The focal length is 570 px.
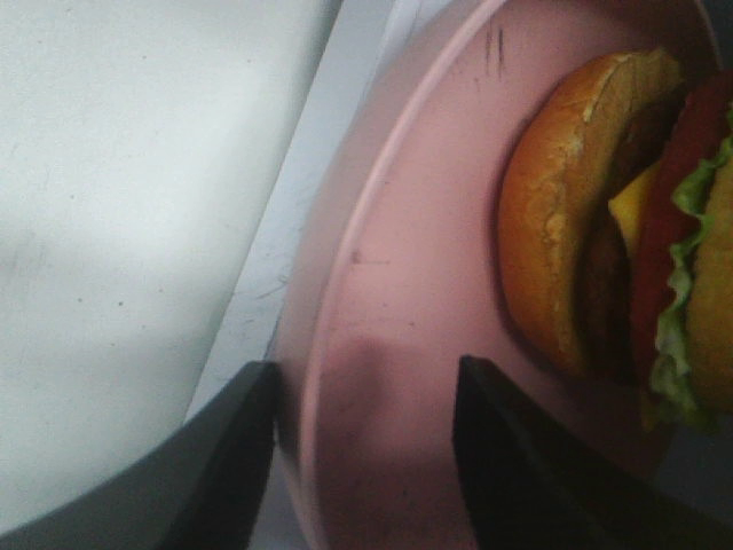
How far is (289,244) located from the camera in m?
0.160

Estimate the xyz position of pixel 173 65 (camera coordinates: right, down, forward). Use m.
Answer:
(-0.058, -0.056, 0.172)

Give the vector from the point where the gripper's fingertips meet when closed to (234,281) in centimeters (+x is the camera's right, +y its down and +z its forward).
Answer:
(-4.6, -2.1, 7.8)

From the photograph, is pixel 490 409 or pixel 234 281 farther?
pixel 234 281

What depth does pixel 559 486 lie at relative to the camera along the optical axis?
2.84 inches

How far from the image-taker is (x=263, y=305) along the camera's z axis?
160 millimetres

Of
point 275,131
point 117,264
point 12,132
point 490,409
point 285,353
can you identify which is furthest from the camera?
point 275,131

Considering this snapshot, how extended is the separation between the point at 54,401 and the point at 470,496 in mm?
128

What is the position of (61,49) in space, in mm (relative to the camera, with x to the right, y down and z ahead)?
(-81, -54, 154)

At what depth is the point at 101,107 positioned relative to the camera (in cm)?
16.3

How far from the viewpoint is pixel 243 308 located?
6.52 inches

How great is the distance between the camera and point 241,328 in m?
0.164

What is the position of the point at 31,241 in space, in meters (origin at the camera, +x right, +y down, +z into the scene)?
(-0.092, -0.003, 0.159)

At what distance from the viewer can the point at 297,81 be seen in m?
0.196

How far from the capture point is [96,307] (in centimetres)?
17.3

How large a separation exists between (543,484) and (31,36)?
158mm

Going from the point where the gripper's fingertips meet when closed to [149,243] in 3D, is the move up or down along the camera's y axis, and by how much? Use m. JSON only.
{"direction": "up", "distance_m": 0.034}

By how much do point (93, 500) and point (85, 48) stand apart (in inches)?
5.13

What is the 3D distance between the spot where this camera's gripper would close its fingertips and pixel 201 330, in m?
0.094

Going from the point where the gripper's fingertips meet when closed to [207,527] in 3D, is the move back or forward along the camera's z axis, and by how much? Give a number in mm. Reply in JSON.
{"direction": "back", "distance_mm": 51}

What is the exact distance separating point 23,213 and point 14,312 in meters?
0.028

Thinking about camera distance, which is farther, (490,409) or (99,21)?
(99,21)

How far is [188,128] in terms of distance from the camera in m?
0.178

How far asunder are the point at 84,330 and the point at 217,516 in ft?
0.388

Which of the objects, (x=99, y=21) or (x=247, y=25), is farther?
(x=247, y=25)

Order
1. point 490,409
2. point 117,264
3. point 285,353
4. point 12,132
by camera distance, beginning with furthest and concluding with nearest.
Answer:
point 117,264, point 12,132, point 285,353, point 490,409

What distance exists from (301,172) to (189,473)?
0.339ft
